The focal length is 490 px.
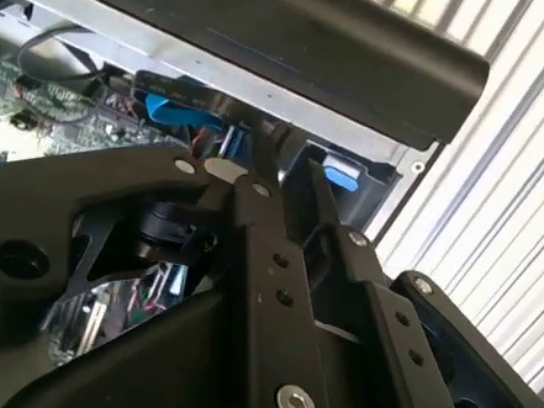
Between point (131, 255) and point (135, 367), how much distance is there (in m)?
0.045

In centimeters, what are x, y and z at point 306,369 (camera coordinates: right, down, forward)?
(0.5, 2.4, 7.2)

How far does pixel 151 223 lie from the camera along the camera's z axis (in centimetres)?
10.7

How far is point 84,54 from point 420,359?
0.308 meters

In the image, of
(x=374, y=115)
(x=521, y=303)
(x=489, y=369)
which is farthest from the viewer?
(x=521, y=303)

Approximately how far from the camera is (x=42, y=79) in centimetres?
33.3

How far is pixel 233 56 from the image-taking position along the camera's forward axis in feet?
0.554

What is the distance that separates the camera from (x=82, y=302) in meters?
0.420

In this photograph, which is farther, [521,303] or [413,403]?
[521,303]

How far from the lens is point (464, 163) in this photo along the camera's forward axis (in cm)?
36.6

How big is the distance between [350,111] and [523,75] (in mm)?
219

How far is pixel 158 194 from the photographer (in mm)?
103

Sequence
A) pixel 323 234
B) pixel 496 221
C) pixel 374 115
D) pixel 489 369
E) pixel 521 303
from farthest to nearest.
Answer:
1. pixel 521 303
2. pixel 496 221
3. pixel 374 115
4. pixel 323 234
5. pixel 489 369

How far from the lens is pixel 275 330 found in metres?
0.076

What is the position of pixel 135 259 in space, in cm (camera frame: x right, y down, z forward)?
(-3.1, 1.2, 11.0)

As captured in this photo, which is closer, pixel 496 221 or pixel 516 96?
pixel 516 96

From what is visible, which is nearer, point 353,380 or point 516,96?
point 353,380

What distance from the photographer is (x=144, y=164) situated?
0.105 meters

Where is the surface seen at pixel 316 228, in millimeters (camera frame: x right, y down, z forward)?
(12, 7, 135)

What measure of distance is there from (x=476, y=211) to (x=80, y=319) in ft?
1.134

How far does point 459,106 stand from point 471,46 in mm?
182

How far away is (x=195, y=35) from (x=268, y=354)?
12.7 cm

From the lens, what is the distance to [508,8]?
0.311 meters
